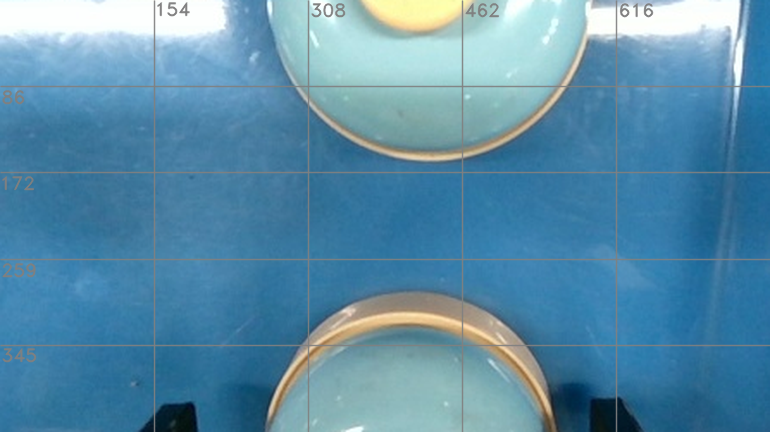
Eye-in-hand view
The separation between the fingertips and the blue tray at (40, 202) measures 0.097 metres.
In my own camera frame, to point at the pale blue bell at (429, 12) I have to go up.
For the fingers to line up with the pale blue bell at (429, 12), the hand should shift 0.009 metres right.
